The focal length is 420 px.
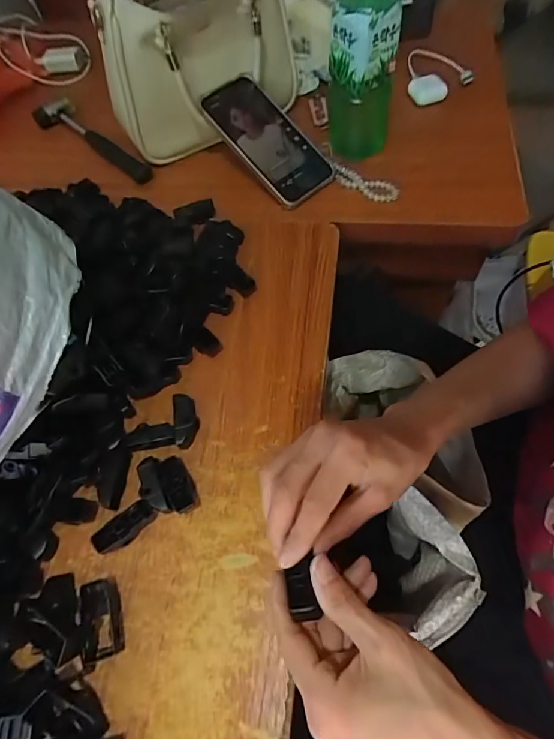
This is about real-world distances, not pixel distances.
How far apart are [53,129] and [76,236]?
258 mm

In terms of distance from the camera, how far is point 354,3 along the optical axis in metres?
0.395

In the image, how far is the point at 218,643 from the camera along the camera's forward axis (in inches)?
11.76

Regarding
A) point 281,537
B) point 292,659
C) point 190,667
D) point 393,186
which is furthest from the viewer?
point 393,186

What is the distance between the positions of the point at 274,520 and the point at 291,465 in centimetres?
3.5

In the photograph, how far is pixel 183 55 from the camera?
1.481 feet

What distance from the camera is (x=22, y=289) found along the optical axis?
0.295 meters

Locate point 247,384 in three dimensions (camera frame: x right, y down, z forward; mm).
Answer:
(-27, 14, 393)

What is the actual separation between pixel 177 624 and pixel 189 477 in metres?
0.106

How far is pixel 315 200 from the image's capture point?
0.498 metres

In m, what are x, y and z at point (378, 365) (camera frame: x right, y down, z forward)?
(0.118, -0.005, 0.496)

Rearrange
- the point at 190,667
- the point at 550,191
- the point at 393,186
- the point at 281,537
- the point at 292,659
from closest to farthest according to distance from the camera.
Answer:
the point at 292,659 < the point at 281,537 < the point at 190,667 < the point at 393,186 < the point at 550,191

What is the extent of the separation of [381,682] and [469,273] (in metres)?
0.483

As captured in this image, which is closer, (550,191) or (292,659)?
(292,659)

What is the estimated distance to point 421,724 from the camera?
0.198 metres

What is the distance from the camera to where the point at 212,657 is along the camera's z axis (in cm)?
29.5

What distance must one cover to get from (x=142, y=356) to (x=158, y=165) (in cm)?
30.2

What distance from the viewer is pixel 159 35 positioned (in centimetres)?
42.6

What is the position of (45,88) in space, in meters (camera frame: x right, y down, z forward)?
(-0.369, -0.449, 0.678)

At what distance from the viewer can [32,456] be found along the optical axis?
0.342 meters

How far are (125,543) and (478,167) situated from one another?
558 millimetres

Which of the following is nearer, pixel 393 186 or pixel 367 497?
pixel 367 497
